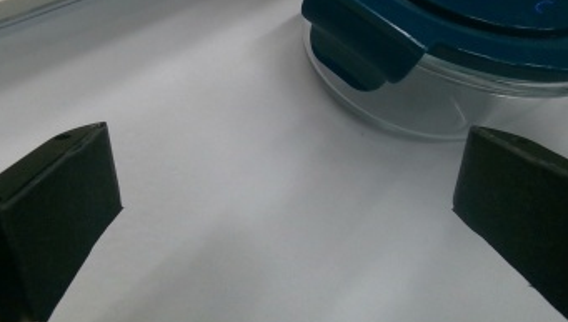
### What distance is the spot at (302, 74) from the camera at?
about 197 millimetres

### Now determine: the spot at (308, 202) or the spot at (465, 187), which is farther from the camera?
the spot at (308, 202)

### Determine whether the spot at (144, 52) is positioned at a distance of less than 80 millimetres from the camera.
no

